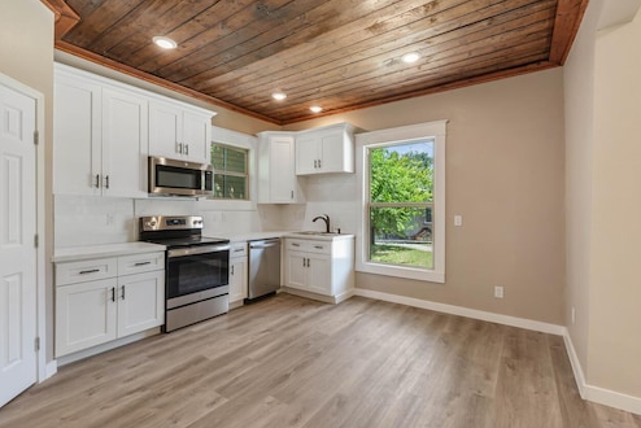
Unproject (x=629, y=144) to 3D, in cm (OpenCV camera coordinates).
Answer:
(189, -43, 188)

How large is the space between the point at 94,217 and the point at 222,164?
173 cm

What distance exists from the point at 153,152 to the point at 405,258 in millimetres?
3261

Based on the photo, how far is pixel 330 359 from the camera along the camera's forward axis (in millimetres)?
2587

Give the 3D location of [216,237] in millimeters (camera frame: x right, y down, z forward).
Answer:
(-1290, 293, 3847)

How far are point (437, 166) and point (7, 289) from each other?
13.0ft

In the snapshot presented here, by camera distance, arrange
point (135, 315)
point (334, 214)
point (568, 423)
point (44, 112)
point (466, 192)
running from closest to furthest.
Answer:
point (568, 423)
point (44, 112)
point (135, 315)
point (466, 192)
point (334, 214)

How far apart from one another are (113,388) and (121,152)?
2057mm

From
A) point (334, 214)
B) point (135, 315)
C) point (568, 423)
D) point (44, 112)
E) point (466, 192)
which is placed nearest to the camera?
point (568, 423)

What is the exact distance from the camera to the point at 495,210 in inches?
133

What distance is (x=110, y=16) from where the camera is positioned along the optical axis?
2.34 meters

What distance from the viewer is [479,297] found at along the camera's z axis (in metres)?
3.49

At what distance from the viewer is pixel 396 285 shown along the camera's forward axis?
13.4 ft

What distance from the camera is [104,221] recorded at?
10.2 ft

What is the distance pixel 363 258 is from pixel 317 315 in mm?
1144

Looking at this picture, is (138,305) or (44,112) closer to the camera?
(44,112)

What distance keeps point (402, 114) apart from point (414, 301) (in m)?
2.39

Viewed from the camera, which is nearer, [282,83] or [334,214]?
[282,83]

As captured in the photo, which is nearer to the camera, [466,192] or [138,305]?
[138,305]

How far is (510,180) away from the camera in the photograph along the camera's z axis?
3.27 meters

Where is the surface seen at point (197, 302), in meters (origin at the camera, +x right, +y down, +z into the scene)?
(-1.29, 0.94, 3.30)

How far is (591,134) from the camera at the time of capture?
79.1 inches

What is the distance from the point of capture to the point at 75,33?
2.59m
